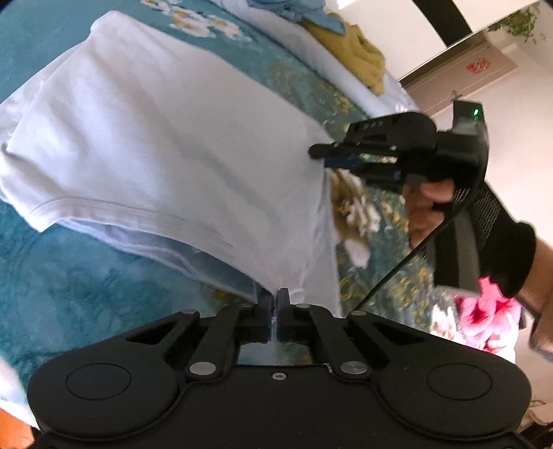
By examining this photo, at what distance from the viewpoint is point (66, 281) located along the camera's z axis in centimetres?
10.8

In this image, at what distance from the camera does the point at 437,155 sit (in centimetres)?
18.7

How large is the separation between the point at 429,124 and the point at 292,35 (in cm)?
40.1

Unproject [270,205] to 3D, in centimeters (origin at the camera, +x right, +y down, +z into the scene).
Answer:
(-0.8, -2.0, 20.9)

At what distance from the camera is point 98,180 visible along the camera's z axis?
0.420 feet

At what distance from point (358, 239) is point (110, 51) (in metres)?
0.342

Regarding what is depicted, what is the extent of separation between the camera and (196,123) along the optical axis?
19.1cm

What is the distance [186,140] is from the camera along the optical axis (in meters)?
0.179

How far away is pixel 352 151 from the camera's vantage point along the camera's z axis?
0.250 m

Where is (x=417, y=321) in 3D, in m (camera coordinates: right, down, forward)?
(0.220, 0.146, 0.355)

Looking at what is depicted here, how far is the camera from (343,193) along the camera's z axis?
0.334 m

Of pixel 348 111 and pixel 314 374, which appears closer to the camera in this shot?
pixel 314 374

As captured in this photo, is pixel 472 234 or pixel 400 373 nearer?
pixel 400 373

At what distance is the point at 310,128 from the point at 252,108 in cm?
8.9

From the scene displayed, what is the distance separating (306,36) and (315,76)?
0.100m

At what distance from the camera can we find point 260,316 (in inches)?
3.95

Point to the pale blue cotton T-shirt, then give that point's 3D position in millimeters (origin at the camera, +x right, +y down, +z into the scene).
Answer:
(166, 145), at (-82, -61, 165)

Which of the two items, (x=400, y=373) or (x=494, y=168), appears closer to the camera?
(x=400, y=373)
